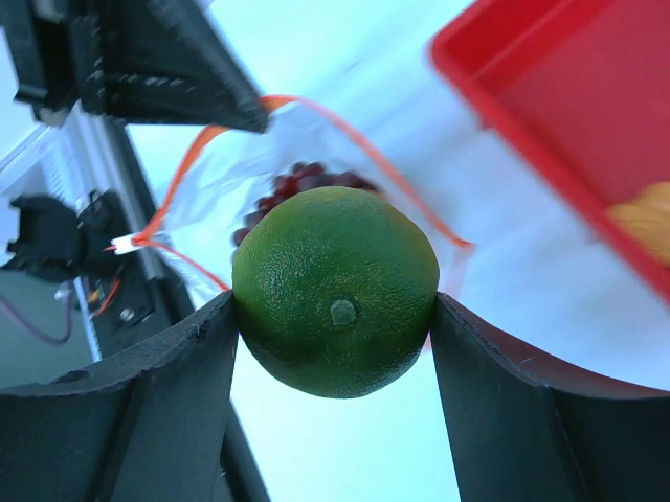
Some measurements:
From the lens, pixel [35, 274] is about 0.444 meters away.
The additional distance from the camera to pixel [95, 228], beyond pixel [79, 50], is 0.380 meters.
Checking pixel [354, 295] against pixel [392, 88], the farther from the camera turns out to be pixel [392, 88].
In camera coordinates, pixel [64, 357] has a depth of 0.568 meters.
